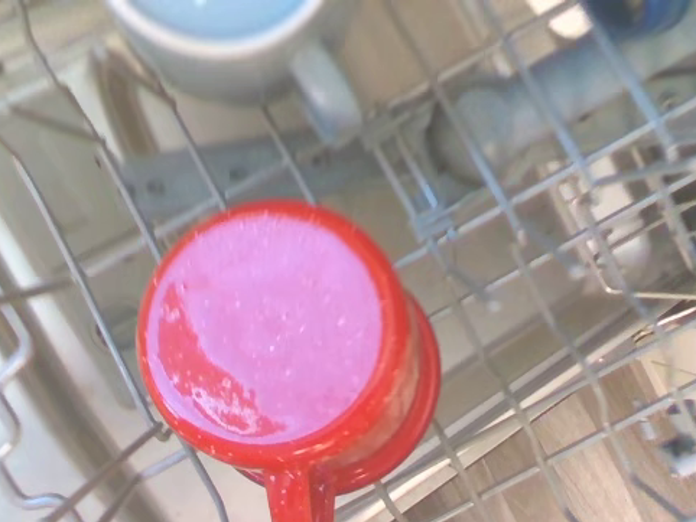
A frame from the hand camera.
the mug depth from viewpoint: 24 cm
object width the mug: 7 cm
